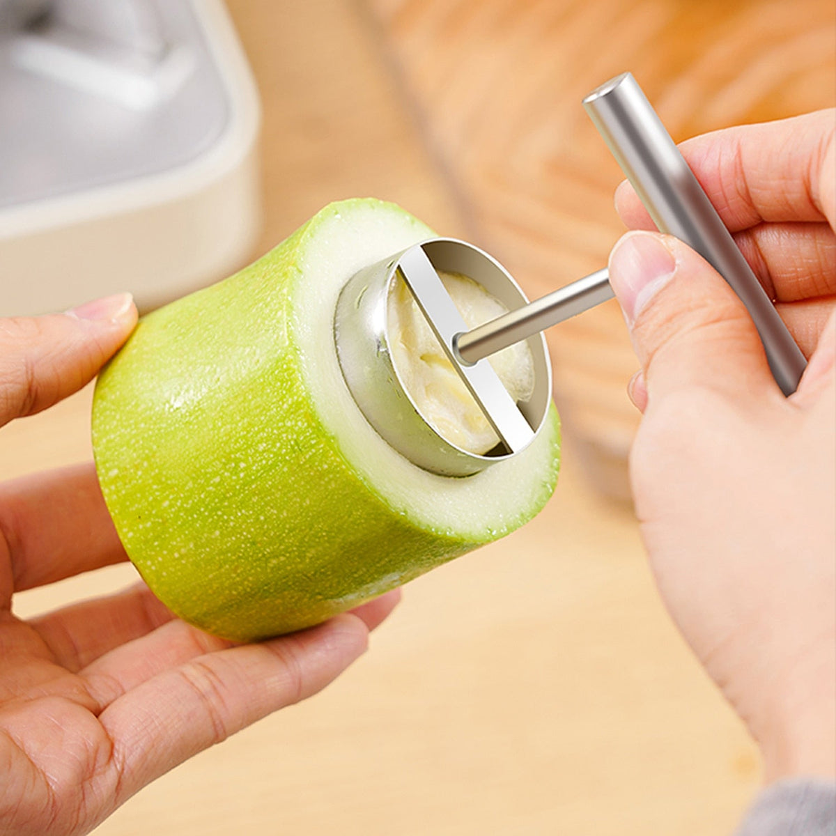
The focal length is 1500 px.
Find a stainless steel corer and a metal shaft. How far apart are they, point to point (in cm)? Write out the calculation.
Stainless steel corer: at (542, 313), depth: about 27.4 cm
Metal shaft: at (686, 208), depth: about 26.6 cm
Gap in the image plane: about 3.1 cm
Depth gap = 27.4 - 26.6 = 0.8 cm
Total distance = sqrt(gap in the image plane^2 + depth gap^2) = sqrt(3.1^2 + 0.8^2) = 3.2 cm
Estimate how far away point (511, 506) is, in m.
0.312
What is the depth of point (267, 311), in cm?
29.1
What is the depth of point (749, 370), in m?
0.253
